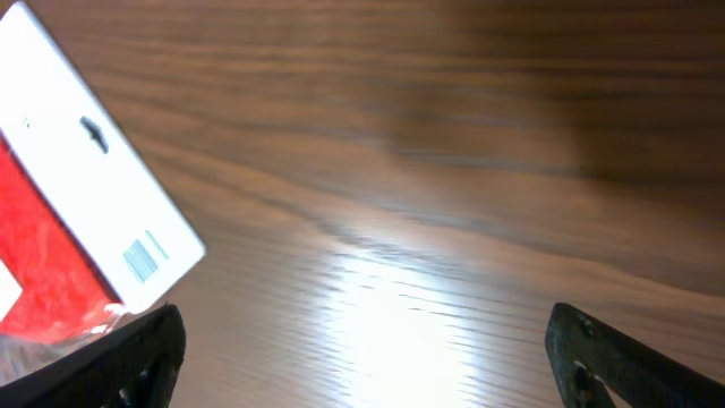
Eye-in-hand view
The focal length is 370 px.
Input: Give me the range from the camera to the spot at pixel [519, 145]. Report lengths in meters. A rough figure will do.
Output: 0.14 meters
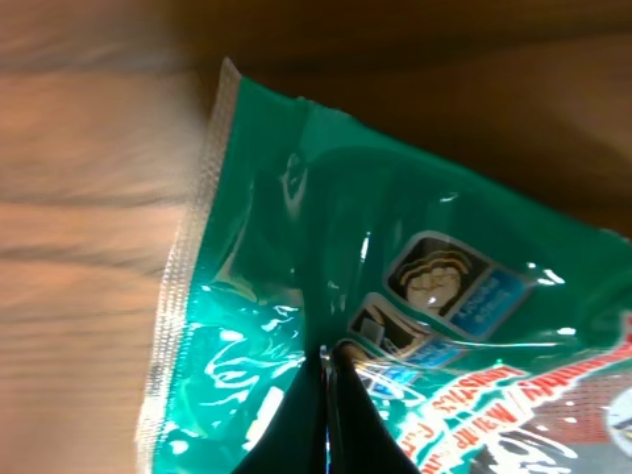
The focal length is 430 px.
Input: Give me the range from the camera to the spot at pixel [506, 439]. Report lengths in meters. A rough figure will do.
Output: 0.11 meters
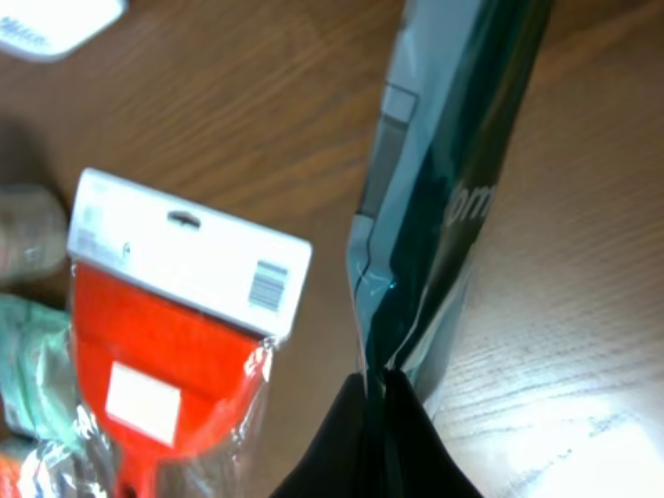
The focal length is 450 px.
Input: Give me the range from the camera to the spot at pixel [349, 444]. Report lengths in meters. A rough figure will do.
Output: 0.06 meters
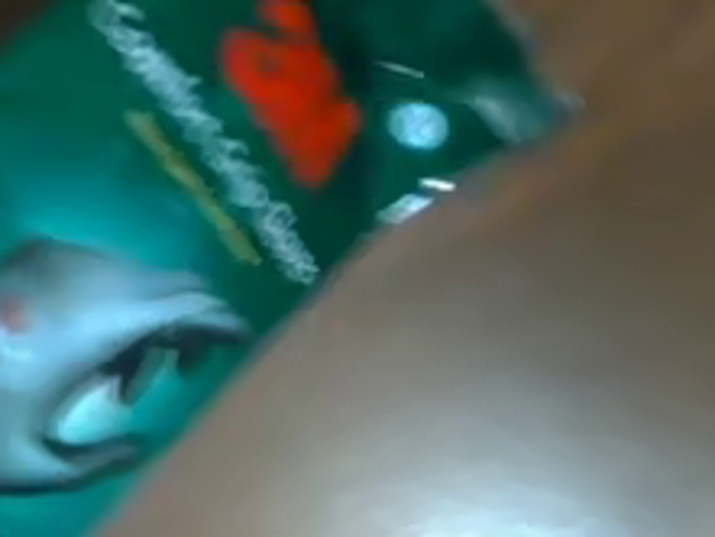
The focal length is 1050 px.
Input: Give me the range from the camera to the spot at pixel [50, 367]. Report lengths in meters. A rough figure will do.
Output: 0.26 meters
